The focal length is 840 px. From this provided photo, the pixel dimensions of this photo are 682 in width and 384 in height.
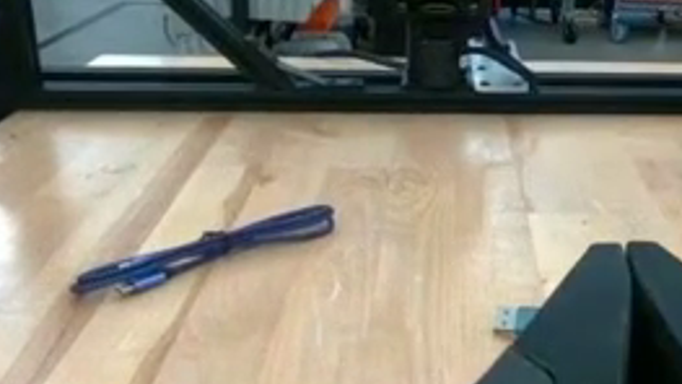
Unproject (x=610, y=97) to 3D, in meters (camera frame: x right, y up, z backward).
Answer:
(0.243, 0.085, -0.728)

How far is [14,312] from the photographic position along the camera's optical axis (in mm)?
476

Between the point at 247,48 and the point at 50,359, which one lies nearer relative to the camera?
the point at 50,359

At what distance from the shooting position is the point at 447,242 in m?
0.518

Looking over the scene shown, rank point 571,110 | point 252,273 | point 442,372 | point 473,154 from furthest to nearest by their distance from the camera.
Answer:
point 571,110, point 473,154, point 252,273, point 442,372

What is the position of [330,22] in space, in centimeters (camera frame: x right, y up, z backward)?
(-2.9, 66.5, -333.5)

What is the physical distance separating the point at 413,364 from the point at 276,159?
0.288 metres

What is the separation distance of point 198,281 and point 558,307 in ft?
1.393

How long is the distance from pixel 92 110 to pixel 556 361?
75.1 centimetres

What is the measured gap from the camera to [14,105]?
786mm

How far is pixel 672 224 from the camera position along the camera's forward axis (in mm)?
521

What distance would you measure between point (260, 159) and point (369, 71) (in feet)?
0.623

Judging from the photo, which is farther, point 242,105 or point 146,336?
point 242,105

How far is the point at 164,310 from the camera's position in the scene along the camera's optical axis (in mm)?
468

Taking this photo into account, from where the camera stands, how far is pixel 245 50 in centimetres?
75.3

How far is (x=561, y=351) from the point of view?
72 millimetres

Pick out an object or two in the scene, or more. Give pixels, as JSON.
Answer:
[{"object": "blue-purple cable", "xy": [206, 250]}]

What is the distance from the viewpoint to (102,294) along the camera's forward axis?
1.596 feet
